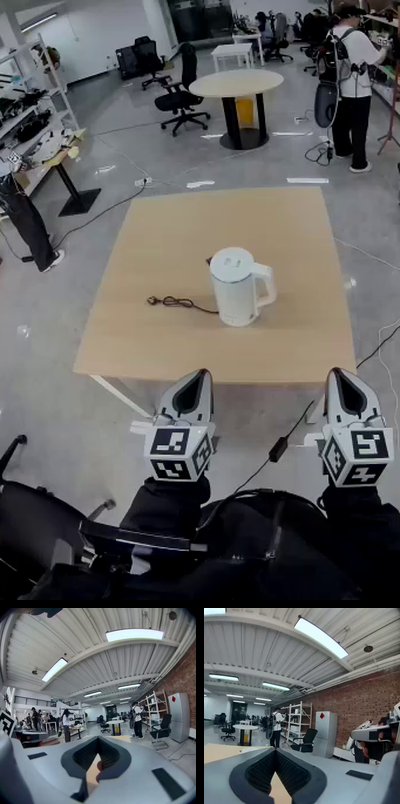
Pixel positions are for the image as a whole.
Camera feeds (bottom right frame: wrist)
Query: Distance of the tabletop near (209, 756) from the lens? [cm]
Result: about 34.8 centimetres
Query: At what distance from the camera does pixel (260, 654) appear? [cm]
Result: about 180.0 centimetres
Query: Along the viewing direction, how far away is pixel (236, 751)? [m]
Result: about 0.683 metres
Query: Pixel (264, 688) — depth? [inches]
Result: about 171.6 inches
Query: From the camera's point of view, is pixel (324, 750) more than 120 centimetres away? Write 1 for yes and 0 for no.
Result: 1
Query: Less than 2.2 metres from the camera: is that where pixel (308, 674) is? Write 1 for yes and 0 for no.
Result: 0
